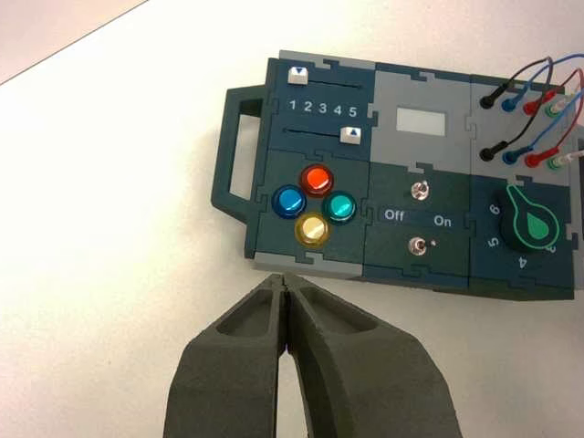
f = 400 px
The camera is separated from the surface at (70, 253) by 420 mm.
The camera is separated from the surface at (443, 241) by 382 mm.
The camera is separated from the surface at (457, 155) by 402 mm.
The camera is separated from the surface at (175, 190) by 448 mm.
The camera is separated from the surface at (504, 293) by 383 mm.
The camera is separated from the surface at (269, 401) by 69 mm.
